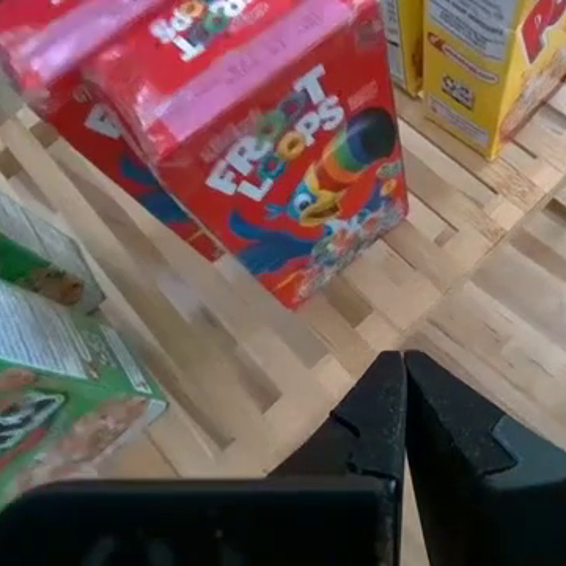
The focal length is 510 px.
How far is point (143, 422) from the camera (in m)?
0.219
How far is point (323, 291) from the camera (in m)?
0.236
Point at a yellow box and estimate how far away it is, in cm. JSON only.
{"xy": [503, 44], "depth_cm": 17.6}
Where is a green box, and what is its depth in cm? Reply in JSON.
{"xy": [0, 390], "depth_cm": 14.2}
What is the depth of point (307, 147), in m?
0.156
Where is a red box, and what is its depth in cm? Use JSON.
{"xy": [242, 84], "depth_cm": 12.6}
